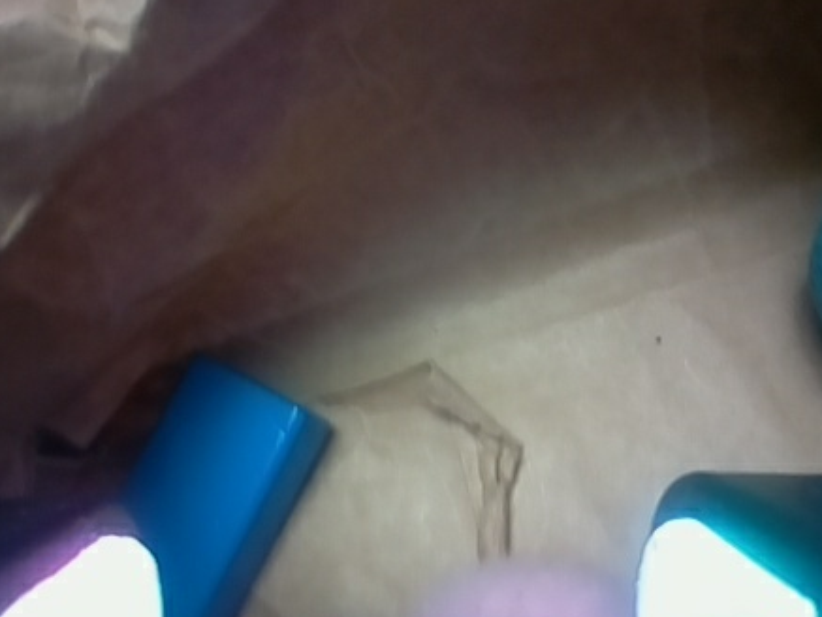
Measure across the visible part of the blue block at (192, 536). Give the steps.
Real size ≈ 3.5 cm
Edge pixels: (122, 500), (259, 571)
Apparent size = sqrt((259 - 122)^2 + (571 - 500)^2) = 154 px
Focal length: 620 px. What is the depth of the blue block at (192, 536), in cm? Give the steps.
Distance from the camera = focal length * real size / apparent size = 620 * 3.5 / 154 = 14.1 cm
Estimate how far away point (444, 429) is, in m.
0.134
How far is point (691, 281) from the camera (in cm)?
12.6
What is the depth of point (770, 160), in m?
0.124
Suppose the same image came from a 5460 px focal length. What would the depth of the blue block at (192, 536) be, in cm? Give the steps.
Distance from the camera = focal length * real size / apparent size = 5460 * 3.5 / 154 = 124.1 cm
